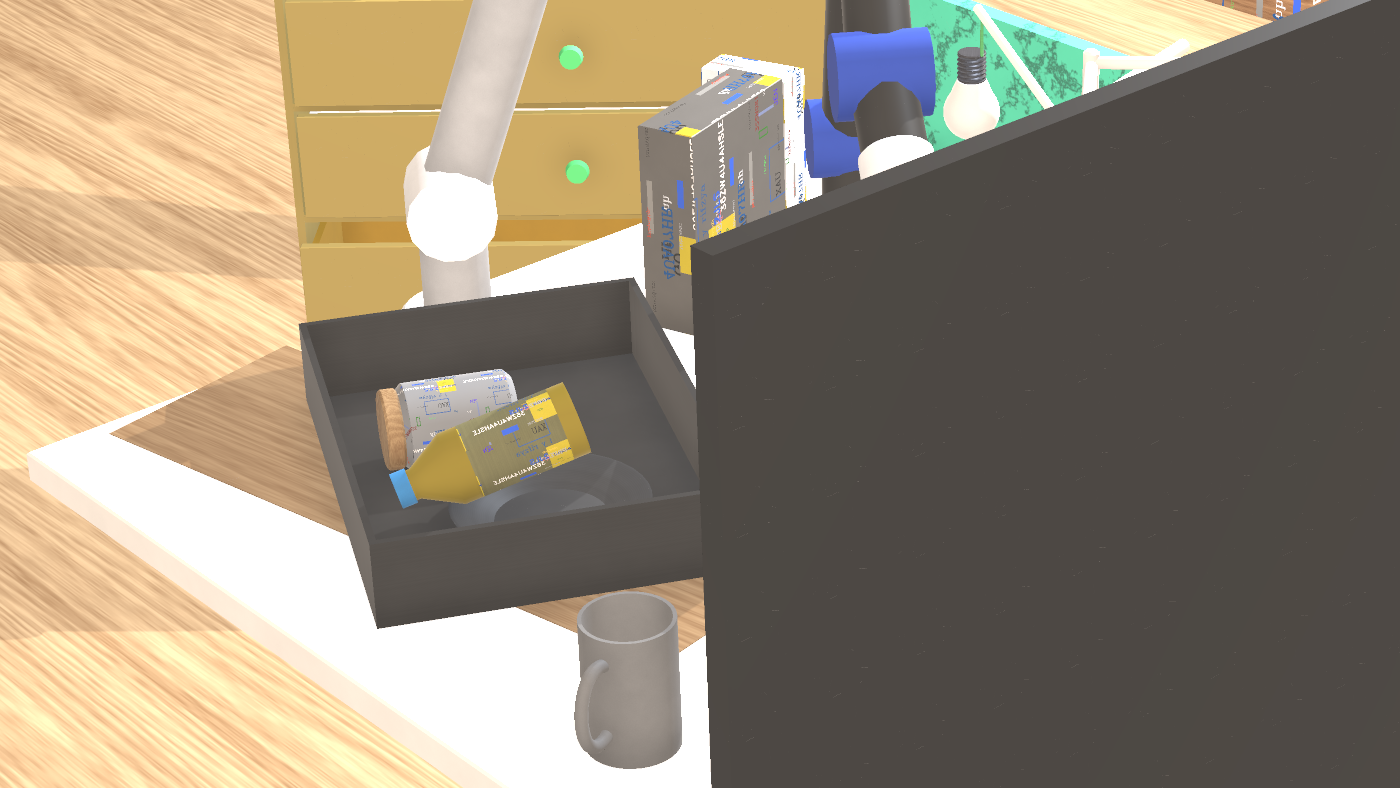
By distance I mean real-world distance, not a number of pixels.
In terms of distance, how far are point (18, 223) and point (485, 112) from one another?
217.1cm

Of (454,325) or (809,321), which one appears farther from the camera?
(454,325)

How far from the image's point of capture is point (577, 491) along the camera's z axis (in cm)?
258.7

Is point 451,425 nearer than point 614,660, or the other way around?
point 614,660

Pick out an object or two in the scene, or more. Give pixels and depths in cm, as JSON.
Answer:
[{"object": "mug", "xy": [628, 680], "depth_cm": 220.5}, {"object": "bulb", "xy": [971, 97], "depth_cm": 273.3}]

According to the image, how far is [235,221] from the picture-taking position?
470.8 cm

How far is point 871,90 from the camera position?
241.5 cm

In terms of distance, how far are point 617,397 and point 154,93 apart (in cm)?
262.3

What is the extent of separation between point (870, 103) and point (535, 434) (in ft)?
1.251

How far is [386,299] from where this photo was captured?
143.27 inches

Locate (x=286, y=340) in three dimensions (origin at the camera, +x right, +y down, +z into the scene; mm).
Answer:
(-573, -74, 4344)

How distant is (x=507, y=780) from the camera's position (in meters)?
2.232

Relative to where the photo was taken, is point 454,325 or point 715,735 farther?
point 454,325

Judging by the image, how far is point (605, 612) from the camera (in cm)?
225.3

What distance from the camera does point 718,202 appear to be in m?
2.823

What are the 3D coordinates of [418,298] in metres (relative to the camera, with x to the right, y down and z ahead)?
(-0.257, -0.087, 2.861)

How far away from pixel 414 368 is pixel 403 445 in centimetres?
18.7

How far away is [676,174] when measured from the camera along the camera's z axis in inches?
109.61
